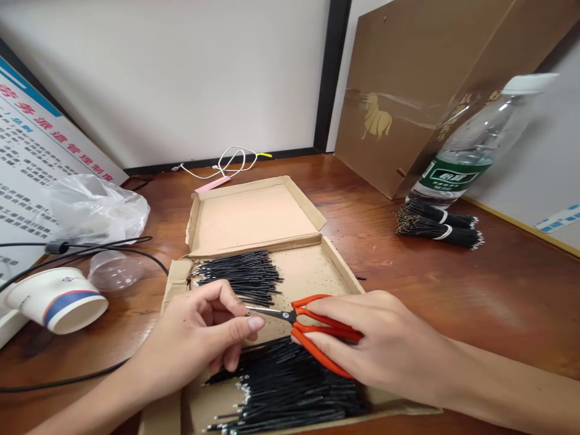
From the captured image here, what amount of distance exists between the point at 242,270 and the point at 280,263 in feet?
0.189

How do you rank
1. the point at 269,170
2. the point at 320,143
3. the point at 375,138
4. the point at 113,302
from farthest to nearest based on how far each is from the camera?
1. the point at 320,143
2. the point at 269,170
3. the point at 375,138
4. the point at 113,302

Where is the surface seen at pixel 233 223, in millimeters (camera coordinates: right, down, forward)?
(-100, 14, 330)

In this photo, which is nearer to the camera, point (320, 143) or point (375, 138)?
point (375, 138)

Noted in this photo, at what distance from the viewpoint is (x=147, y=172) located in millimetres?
571

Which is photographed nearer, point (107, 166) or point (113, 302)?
point (113, 302)

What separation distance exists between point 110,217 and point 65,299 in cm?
15.8

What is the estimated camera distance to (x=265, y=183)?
1.462ft

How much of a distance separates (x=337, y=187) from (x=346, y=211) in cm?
10.5

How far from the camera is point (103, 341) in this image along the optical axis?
186mm

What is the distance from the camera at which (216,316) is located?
18.0 cm

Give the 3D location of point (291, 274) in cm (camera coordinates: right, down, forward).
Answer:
(0.0, 10.4, 26.8)

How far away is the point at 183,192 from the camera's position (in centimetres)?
47.0

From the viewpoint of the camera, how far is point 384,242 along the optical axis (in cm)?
32.9

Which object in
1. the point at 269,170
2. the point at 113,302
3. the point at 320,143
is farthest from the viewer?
the point at 320,143

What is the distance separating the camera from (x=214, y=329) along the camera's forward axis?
148 mm

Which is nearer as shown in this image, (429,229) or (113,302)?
(113,302)

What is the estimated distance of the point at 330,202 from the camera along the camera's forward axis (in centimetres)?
41.9

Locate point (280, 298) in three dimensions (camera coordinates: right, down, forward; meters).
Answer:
(-0.012, 0.133, 0.240)

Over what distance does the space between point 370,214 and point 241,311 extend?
313 millimetres

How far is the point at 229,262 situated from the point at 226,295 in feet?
0.334

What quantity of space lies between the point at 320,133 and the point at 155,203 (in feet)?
1.713

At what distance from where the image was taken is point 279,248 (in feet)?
0.976
